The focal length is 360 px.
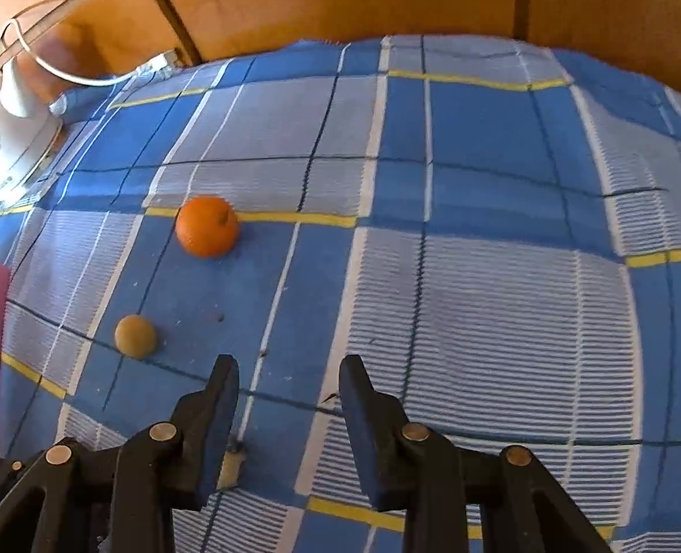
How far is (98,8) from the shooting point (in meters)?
0.266

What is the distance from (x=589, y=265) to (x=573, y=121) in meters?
0.121

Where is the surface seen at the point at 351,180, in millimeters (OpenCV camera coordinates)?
(8, -61, 222)

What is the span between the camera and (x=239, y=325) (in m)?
0.192

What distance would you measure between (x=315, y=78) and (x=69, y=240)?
0.266 m

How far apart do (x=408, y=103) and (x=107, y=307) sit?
0.272 meters

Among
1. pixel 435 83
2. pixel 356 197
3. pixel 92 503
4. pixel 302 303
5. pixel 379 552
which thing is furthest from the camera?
pixel 435 83

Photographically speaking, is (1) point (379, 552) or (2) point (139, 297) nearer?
(1) point (379, 552)

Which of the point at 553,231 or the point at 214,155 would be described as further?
the point at 214,155

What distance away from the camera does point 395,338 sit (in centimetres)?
17.6

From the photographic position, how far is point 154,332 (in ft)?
0.618

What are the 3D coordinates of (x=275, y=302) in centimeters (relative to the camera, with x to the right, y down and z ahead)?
(-3.6, 1.5, 19.5)

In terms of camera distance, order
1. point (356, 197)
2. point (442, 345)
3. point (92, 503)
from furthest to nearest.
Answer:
1. point (356, 197)
2. point (442, 345)
3. point (92, 503)

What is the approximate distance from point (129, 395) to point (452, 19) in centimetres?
43.0

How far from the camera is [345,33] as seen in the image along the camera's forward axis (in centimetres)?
31.8

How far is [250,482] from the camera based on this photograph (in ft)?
0.496

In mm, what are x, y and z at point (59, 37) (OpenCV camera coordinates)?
(-379, -343, 291)

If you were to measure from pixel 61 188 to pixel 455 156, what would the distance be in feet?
1.227

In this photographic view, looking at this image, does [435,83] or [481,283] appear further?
[435,83]

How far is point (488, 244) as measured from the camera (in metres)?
0.190

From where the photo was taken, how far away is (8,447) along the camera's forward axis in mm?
152

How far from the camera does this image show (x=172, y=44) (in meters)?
0.333

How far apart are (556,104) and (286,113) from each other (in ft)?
0.735
